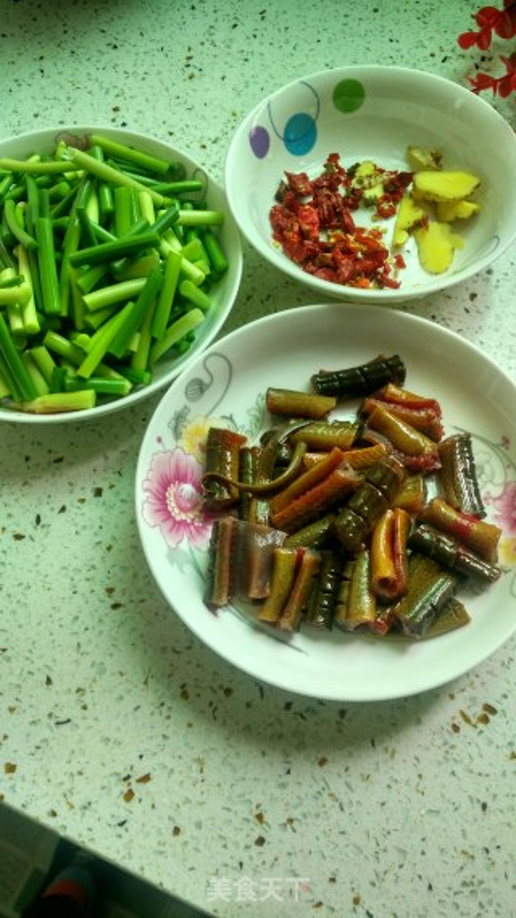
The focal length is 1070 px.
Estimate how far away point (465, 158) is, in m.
0.575
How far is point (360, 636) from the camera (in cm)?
47.8
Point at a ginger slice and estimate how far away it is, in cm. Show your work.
Location: (444, 184)
Edges: (413, 186), (479, 183)
Span in pixels = sqrt((479 - 413)^2 + (186 - 183)^2) = 66 px
True span: about 3.5 cm
Distance from the camera = focal length * true span / span in pixels = 1070 * 3.5 / 66 = 56.7 cm
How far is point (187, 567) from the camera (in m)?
0.490
